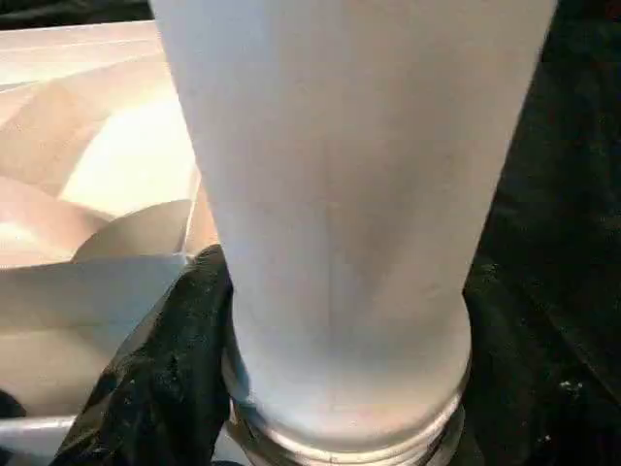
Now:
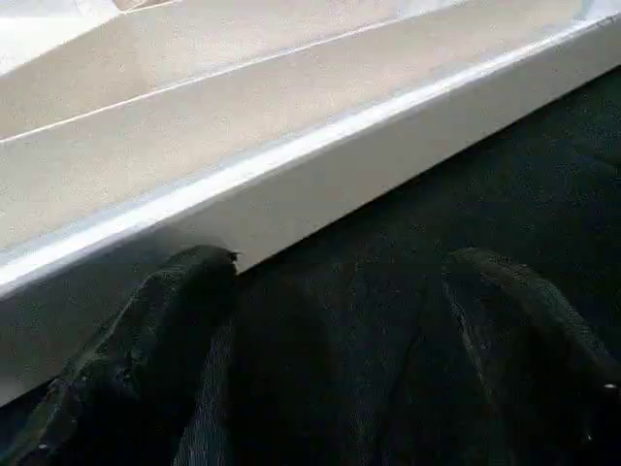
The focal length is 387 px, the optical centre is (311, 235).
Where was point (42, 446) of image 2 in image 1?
on the gripper
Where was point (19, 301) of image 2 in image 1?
out of view
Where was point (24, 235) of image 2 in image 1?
out of view
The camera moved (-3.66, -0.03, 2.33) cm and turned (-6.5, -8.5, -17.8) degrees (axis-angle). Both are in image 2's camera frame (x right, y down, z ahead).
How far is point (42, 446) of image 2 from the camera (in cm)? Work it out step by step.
In image 1: it moves with the camera, so can't triangulate
Estimated depth ≈ 5.0 cm
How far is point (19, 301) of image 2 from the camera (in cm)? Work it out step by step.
In image 1: out of view, so can't triangulate
Estimated depth ≈ 8.9 cm
